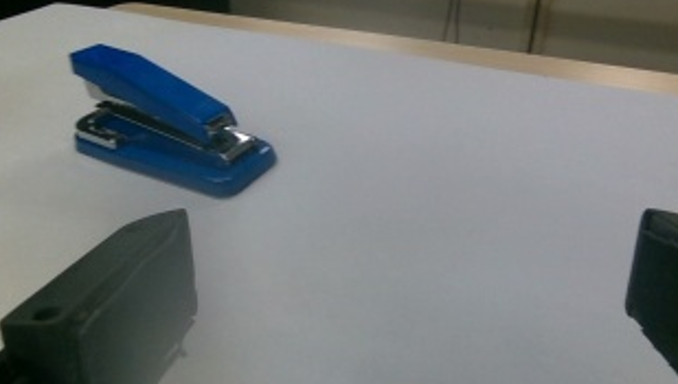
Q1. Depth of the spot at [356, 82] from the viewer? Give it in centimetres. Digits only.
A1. 37.8

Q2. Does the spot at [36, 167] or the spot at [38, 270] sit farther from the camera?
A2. spot at [36, 167]

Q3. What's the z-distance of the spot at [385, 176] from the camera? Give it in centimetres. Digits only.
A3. 27.1

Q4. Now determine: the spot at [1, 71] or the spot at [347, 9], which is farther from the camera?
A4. spot at [347, 9]

